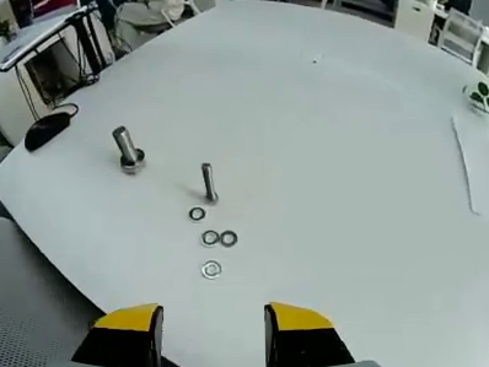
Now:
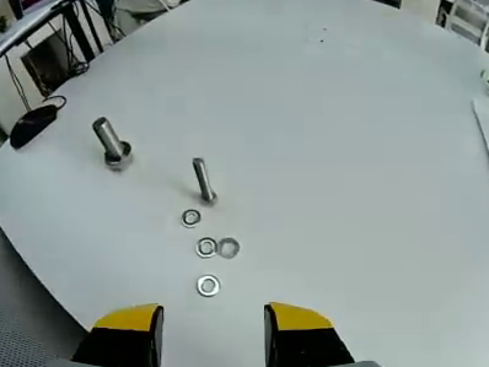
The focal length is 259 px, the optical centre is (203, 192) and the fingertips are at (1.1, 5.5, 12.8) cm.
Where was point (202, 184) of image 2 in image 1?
[207, 186]
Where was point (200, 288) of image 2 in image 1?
[204, 272]
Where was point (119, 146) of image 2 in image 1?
[134, 153]
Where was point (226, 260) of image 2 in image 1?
[227, 249]
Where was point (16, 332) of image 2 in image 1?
[29, 316]
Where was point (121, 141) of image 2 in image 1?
[135, 148]
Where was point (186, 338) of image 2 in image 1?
[190, 314]
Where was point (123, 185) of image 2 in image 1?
[135, 187]
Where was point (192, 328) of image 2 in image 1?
[195, 306]
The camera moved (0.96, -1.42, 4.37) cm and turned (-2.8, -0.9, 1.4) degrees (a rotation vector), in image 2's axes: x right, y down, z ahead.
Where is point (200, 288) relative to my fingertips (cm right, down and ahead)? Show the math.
Same point in image 1: (204, 272)
Lens distortion: small
Without the rotation = (204, 272) rotated by (2.8, 0.9, -1.4) degrees = (210, 258)
Disparity in y = 258 - 288 = -30 px
Pixels from centre = 258 - 192 = 66 px
Depth = (focal length × move down - pixels from centre × move ahead) / disparity = (259 × (-1.42) - 66 × 4.37) / (-30) = (-367.78 - 288.42) / (-30) = -656.2 / (-30) = 21.9 cm
Right of the camera ≈ -0.3 cm
Down from the camera ≈ 8.6 cm
From the fingertips = (right, down, depth) - fingertips = (-0.3, 8.6, 21.9) - (1.1, 5.5, 12.8) = (-1.4, 3.1, 9.1) cm
Is that point where the fingertips would close? no
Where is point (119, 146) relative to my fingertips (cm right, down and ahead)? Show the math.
Same point in image 1: (134, 153)
Lens distortion: small
Without the rotation = (134, 153) rotated by (2.8, 0.9, -1.4) degrees = (137, 142)
Disparity in x = 137 - 119 = 18 px
Pixels from centre = 137 - 203 = -66 px
Depth = (focal length × move right - pixels from centre × move ahead) / disparity = (259 × 0.96 - (-66) × 4.37) / 18 = (248.64 - (-288.42)) / 18 = 537.06 / 18 = 29.8 cm
Right of the camera ≈ -10.1 cm
Down from the camera ≈ -5.5 cm
From the fingertips = (right, down, depth) - fingertips = (-10.1, -5.5, 29.8) - (1.1, 5.5, 12.8) = (-11.2, -11.0, 17.0) cm
Is that point where the fingertips would close? no
